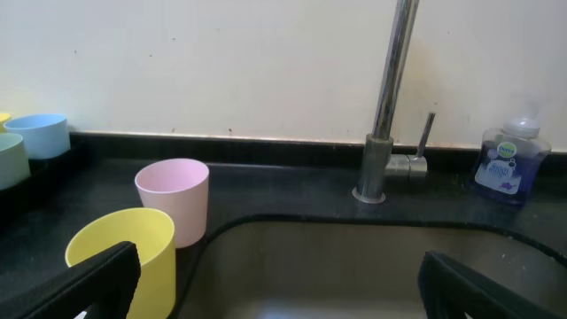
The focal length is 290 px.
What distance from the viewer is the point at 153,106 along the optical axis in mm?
482

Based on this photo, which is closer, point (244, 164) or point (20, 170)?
point (20, 170)

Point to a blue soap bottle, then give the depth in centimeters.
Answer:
(512, 164), 43.0 centimeters

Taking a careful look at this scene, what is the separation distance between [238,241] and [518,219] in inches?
15.22

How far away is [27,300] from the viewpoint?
6.0 centimetres

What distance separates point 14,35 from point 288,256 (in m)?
0.526

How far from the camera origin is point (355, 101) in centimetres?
46.9

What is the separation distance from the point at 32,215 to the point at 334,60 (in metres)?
0.469

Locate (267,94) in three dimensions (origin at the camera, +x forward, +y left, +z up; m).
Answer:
(0.468, 0.024, 0.109)

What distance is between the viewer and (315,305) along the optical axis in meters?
0.318

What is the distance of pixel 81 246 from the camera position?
217 mm

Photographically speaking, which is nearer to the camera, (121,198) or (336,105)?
(121,198)

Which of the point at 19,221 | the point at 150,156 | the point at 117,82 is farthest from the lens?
the point at 150,156

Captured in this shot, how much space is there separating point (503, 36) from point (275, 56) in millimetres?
345

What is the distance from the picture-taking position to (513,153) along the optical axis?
426 mm

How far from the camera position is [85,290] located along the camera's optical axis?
71mm

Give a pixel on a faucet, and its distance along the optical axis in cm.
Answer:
(389, 105), 36.8 cm

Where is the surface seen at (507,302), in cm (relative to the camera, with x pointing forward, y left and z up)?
(6.1, -4.8, -3.0)

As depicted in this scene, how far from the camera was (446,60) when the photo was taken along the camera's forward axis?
1.475 feet

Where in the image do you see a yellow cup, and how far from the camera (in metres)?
[158,276], 0.217 metres

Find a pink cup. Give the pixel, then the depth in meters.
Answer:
(174, 198), 0.288 meters
